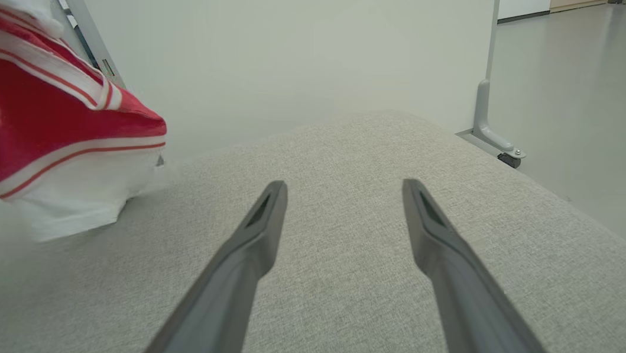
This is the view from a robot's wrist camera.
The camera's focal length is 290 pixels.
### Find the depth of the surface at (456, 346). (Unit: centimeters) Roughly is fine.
Roughly 6 cm

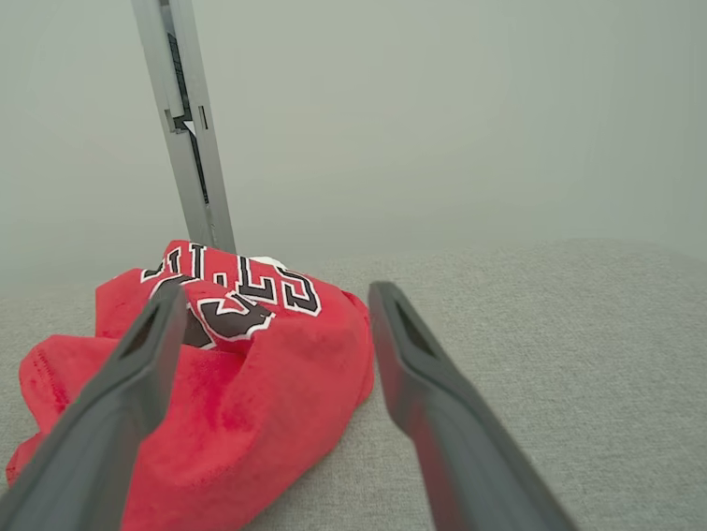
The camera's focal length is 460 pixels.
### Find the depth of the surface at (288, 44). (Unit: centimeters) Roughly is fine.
Roughly 63 cm

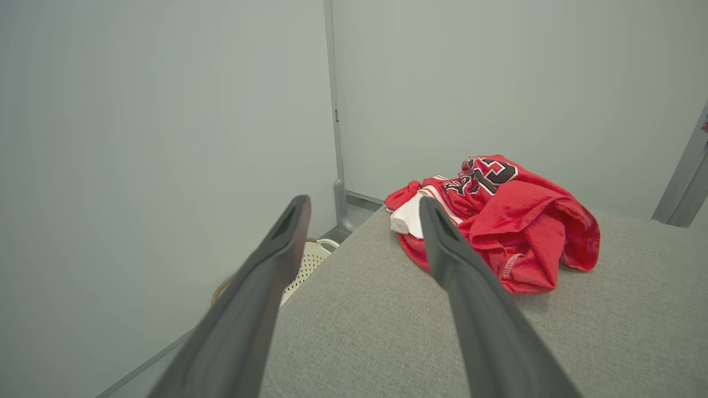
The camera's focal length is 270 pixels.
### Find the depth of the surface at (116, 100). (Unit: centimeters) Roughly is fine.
Roughly 39 cm

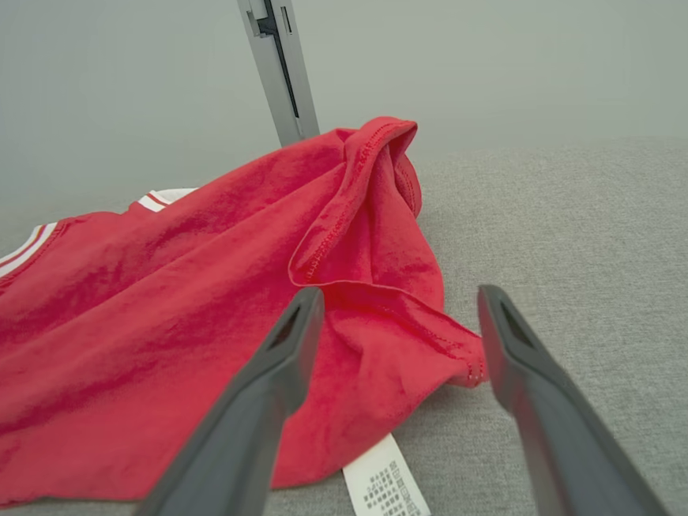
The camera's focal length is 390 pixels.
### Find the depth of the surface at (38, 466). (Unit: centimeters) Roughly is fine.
Roughly 18 cm

